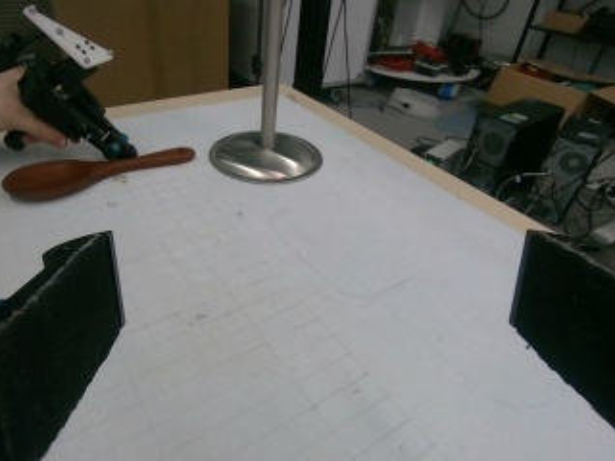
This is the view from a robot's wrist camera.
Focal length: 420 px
I'm trying to tell which is farther from the camera, pixel column 170, row 41 or pixel column 343, row 214.
pixel column 170, row 41
Tell me the distance between the camera and pixel column 279, row 29. Use mm. Digits only.
452
Need depth of pixel column 235, row 269 from the camera. Use mm. Digits only.
367
What's the depth to pixel column 604, row 168 in mm? Digits only.
2147
Identify whichever of pixel column 610, row 363 and pixel column 137, row 312 lies farther from the camera.
pixel column 137, row 312
